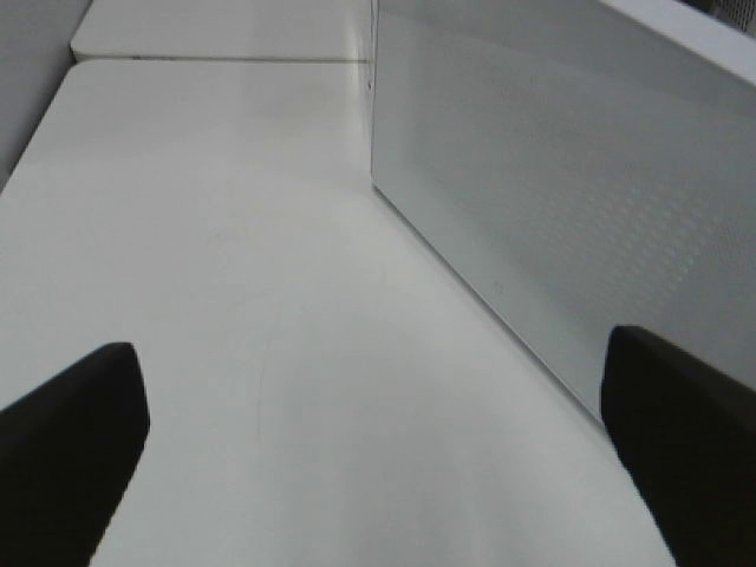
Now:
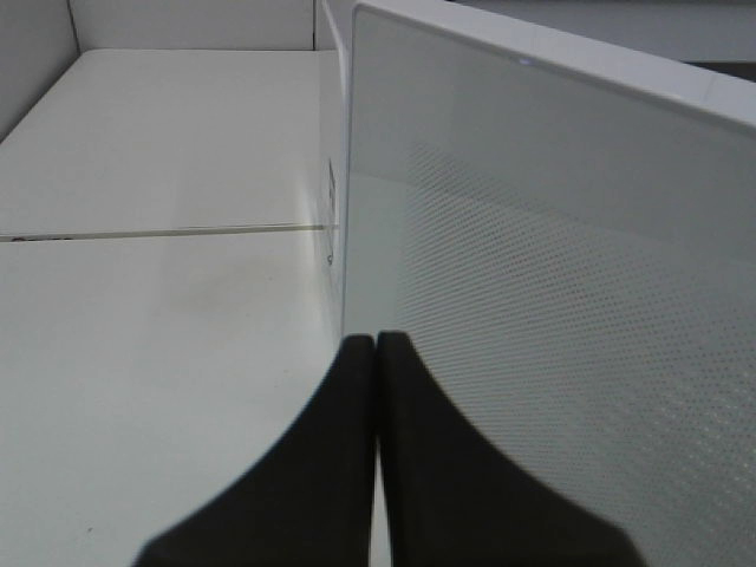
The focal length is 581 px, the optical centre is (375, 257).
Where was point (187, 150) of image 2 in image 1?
out of view
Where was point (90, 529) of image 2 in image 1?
[216, 237]
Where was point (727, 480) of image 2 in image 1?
[558, 182]
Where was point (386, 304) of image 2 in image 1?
[402, 103]
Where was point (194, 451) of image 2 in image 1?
[275, 202]
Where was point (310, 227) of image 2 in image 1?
[356, 61]
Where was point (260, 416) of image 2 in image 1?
[317, 186]
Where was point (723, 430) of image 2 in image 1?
[557, 154]
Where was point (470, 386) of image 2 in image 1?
[447, 153]
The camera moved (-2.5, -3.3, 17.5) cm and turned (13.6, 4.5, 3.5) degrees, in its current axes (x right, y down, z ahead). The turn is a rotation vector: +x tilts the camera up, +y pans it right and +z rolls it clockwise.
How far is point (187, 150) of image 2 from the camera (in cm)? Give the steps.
Same point in image 1: out of view, so can't triangulate
Estimated depth: about 70.4 cm
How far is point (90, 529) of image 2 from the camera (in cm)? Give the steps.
Same point in image 1: (216, 237)
Lens distortion: small
Without the rotation = (216, 237) rotated by (-13.6, -4.5, -3.5) degrees = (165, 390)
Disparity in y = 390 - 529 = -139 px
Pixels from centre = 390 - 257 = 133 px
Depth = (focal length * move down - pixels from centre * move ahead) / disparity = (581 * (-3.3) - 133 * 17.5) / (-139) = (-1917.3 - 2327.5) / (-139) = -4244.8 / (-139) = 30.5 cm
